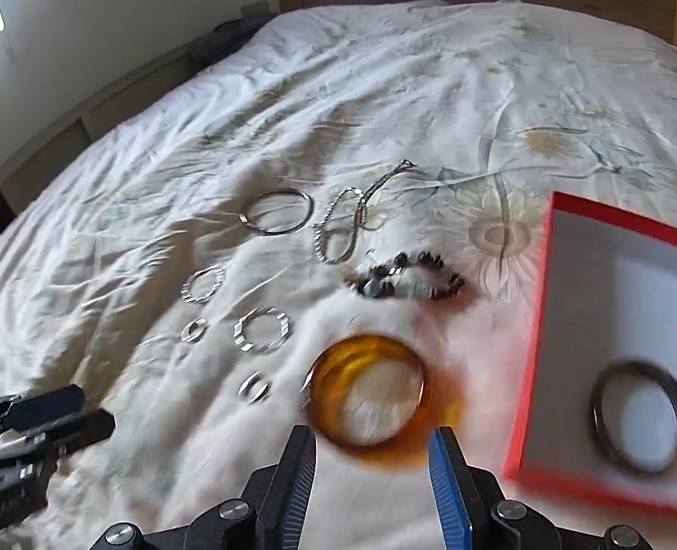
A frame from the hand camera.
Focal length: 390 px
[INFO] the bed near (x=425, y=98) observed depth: 52.8 cm
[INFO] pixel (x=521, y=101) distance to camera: 49.7 cm
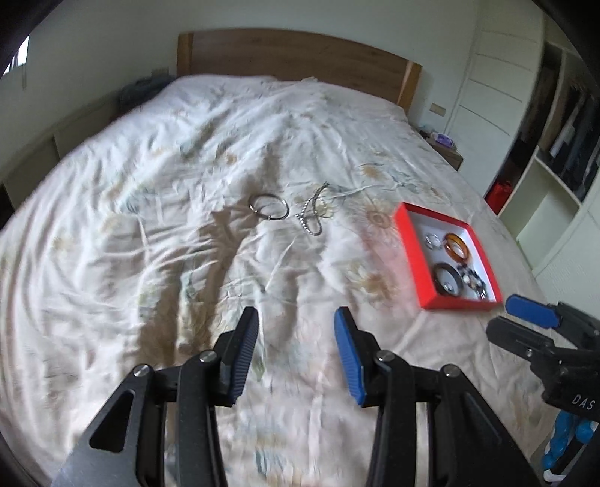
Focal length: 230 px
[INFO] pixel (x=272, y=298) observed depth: 28.6 cm
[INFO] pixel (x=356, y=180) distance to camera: 51.2 cm
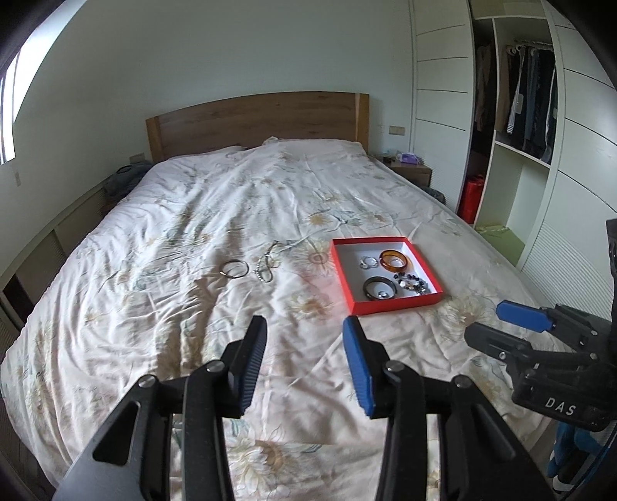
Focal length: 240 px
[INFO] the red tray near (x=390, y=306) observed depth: 43.3 cm
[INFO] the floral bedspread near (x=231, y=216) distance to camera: 74.4 cm
